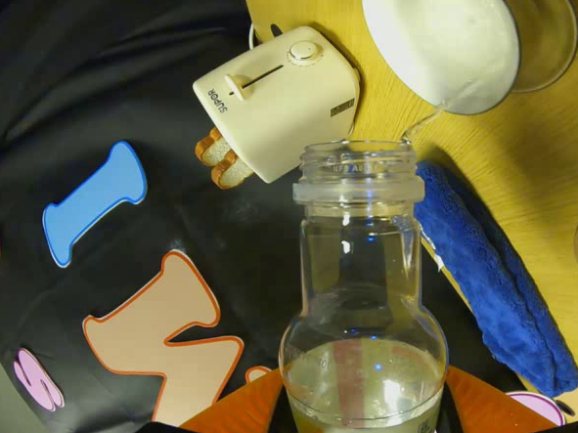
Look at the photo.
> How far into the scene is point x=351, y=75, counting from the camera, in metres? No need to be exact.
0.34 m
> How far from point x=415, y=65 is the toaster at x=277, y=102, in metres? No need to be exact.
0.21 m
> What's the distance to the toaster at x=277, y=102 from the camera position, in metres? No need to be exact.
0.35 m
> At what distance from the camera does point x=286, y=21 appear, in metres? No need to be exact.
0.43 m
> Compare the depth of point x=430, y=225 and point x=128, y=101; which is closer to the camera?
point x=430, y=225
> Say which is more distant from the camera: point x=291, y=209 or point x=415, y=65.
point x=291, y=209
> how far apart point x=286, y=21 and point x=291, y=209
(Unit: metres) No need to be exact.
0.38 m
